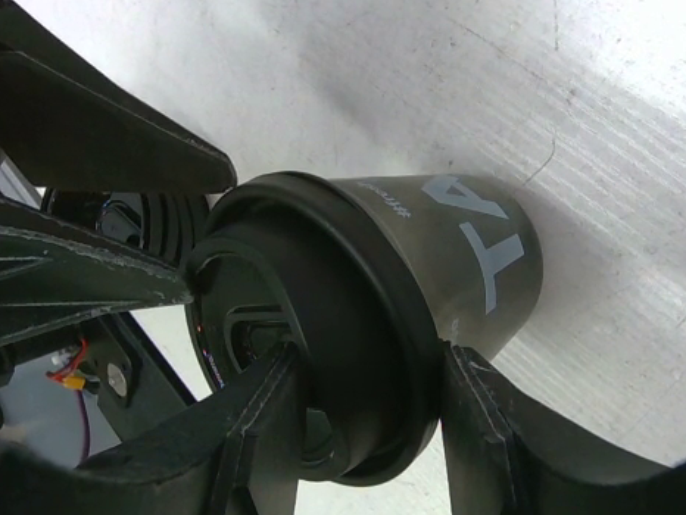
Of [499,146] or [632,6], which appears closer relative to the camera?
[632,6]

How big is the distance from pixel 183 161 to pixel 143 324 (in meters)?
0.298

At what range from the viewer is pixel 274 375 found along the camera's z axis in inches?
4.50

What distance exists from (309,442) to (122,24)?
1.013 ft

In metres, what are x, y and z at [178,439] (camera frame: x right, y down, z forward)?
(-0.023, 0.025, 0.082)

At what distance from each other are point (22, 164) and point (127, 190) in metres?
0.034

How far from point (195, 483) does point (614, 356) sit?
0.177m

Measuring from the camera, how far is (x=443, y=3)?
0.684 feet

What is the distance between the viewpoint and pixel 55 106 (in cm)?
17.1

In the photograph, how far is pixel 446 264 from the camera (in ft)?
0.493

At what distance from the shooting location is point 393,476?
14.6cm

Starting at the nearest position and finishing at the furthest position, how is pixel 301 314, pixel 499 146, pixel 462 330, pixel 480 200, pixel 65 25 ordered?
pixel 301 314 < pixel 462 330 < pixel 480 200 < pixel 499 146 < pixel 65 25

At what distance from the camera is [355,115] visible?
0.824 ft

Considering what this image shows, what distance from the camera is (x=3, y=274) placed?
0.150 meters

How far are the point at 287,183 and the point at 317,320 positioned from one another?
36 millimetres

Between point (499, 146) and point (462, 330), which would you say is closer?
point (462, 330)

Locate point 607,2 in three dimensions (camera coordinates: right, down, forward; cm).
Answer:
(8.1, -7.8, 17.1)

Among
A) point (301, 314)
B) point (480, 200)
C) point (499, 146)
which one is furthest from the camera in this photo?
point (499, 146)

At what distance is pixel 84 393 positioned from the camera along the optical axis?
1.880 ft

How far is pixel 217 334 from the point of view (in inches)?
6.72

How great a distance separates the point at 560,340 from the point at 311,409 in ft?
0.372

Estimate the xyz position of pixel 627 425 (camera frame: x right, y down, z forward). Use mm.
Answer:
(102, 61, 201)

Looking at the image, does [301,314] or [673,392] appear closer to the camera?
[301,314]
